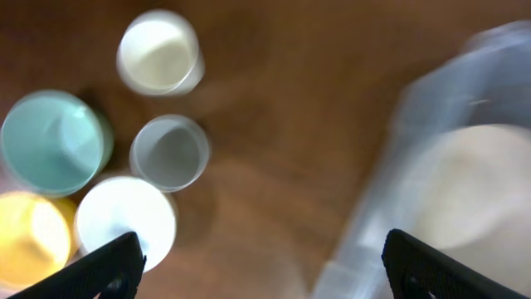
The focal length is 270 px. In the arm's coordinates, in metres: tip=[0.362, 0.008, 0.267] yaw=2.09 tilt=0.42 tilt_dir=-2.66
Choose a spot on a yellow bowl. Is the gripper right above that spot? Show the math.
Yellow bowl: pixel (37, 248)
Going straight down, the gripper lands at: (261, 167)
Error right in the picture ≈ -0.308 m
Error up in the picture ≈ -0.118 m
Picture right, in the arm's axes = (cos(yaw), sin(yaw)) = (cos(2.09), sin(2.09)) = (-0.496, 0.868)
Picture up, in the arm's axes = (-sin(yaw), cos(yaw)) = (-0.868, -0.496)
Move = error right × picture right + error up × picture up = -0.308 × (-0.496, 0.868) + (-0.118) × (-0.868, -0.496) = (0.255, -0.209) m
Target = tip + move = (0.362, 0.008) + (0.255, -0.209) = (0.617, -0.201) m
Distance to move = √(0.255² + (-0.209)²) = 0.330 m
Lined up (within 0.02 m)? 0.330 ≥ 0.02, so no
